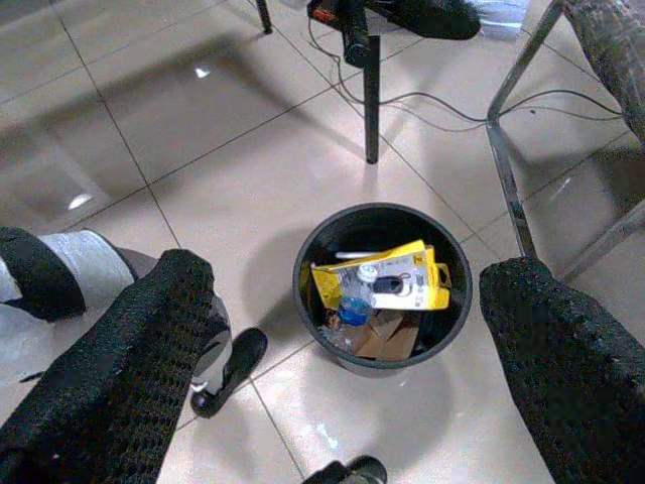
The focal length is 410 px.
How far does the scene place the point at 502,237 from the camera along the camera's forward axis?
89.2cm

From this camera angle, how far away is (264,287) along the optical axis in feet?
2.892

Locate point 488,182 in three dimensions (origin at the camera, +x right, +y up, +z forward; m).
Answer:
(0.388, 0.132, 0.956)

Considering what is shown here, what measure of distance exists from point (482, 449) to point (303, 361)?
35.5cm

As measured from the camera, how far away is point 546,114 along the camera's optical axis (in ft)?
3.377

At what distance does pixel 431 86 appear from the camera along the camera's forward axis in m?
1.099

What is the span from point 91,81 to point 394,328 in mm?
1157

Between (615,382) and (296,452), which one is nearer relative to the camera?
(615,382)

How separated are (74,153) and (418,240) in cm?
97.4

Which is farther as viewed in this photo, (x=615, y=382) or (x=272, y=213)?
(x=272, y=213)

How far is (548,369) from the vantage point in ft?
0.247

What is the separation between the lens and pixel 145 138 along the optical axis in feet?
3.593

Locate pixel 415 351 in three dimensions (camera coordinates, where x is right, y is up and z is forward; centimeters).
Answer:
(14.7, -18.1, 64.8)

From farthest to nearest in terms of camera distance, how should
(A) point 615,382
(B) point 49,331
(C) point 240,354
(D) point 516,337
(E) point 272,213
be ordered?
(E) point 272,213
(C) point 240,354
(B) point 49,331
(D) point 516,337
(A) point 615,382

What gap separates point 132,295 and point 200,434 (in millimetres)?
797

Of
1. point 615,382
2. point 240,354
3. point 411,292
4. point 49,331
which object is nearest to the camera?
point 615,382

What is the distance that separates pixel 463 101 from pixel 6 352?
109.0 cm

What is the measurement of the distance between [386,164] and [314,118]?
23.9 cm

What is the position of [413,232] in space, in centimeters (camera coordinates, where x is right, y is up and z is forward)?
(14.8, 0.9, 67.1)

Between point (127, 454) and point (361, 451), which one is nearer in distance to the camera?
point (127, 454)

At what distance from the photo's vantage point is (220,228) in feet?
3.141

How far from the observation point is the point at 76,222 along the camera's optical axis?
3.277 ft

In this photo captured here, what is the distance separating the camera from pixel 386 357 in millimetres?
655
